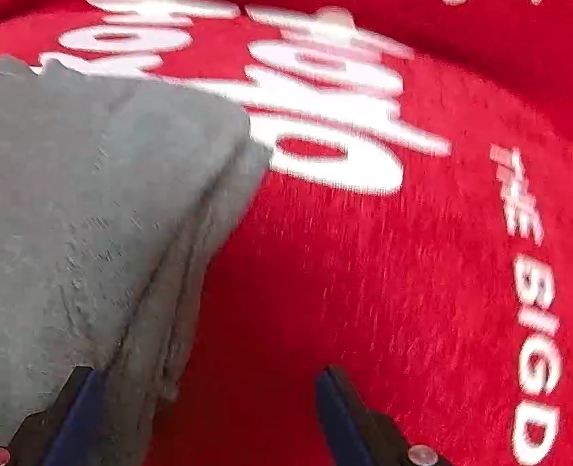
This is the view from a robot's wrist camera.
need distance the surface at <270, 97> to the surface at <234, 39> ~4.6 inches
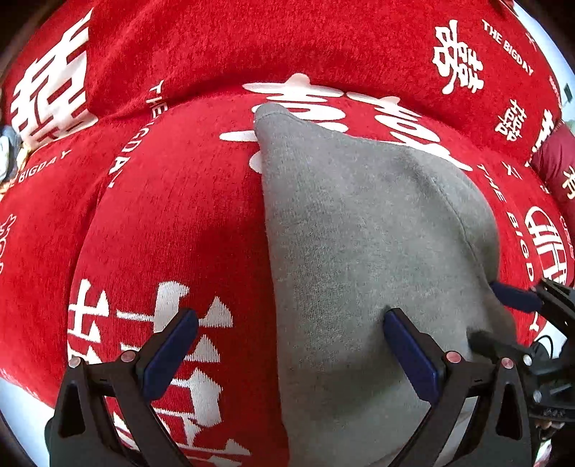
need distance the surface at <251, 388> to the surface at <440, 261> ~6.0 inches
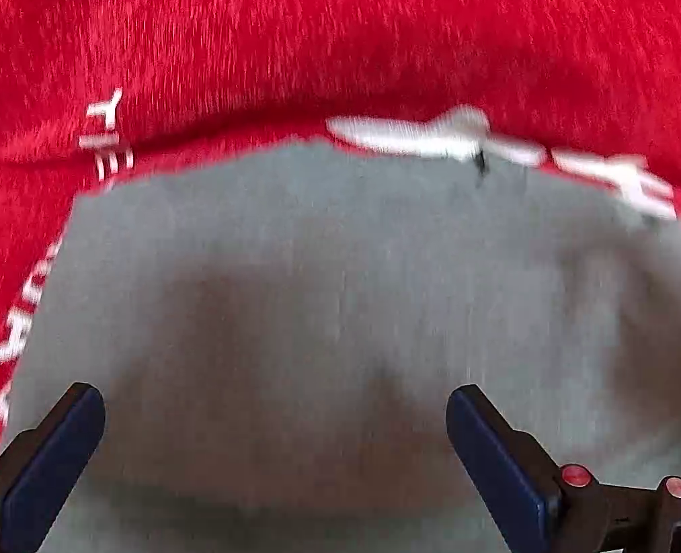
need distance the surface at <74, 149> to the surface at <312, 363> ~9.2 inches
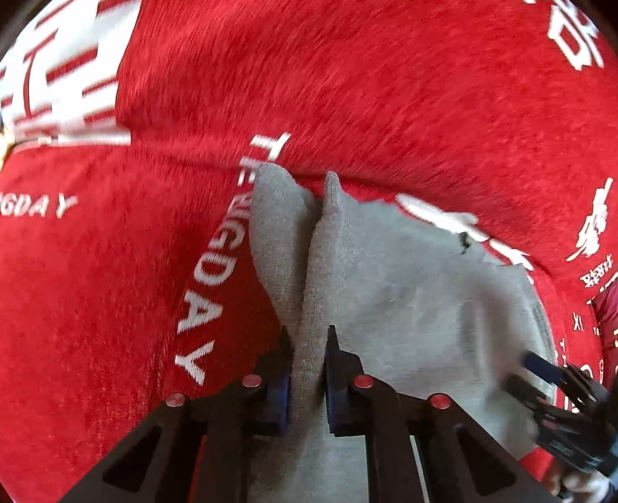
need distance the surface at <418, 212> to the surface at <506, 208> ~4.7 inches
